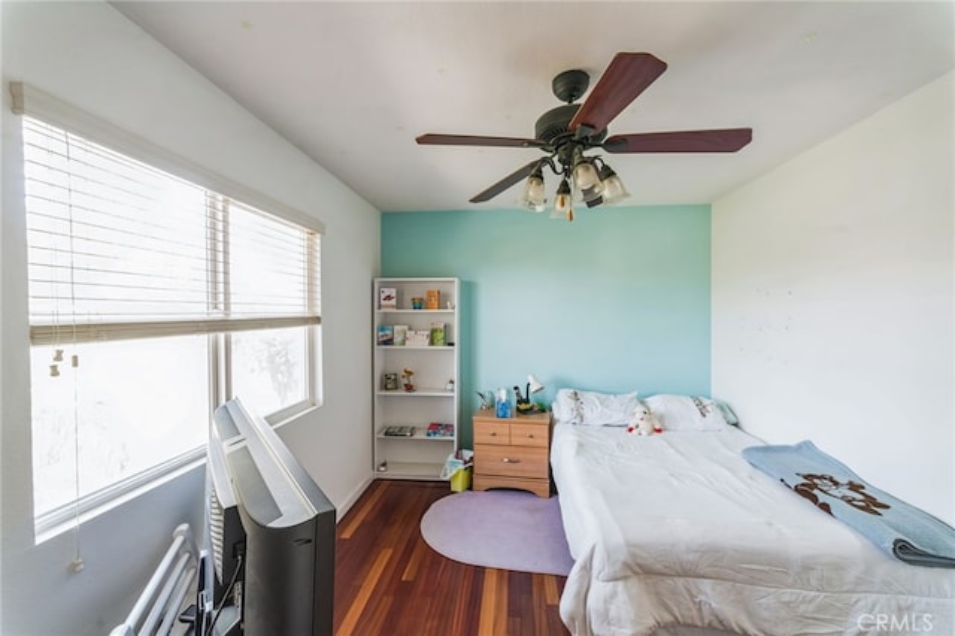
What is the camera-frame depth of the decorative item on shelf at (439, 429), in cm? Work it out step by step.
Edge pixels: (426, 429), (454, 429)
Real size across the view ≈ 25.9 cm
Size in pixels = 454 − 426 = 28 px
Focal length ≈ 340 px
Distance = focal length × real size / size in pixels = 340 × 25.9 / 28 = 314.5 cm
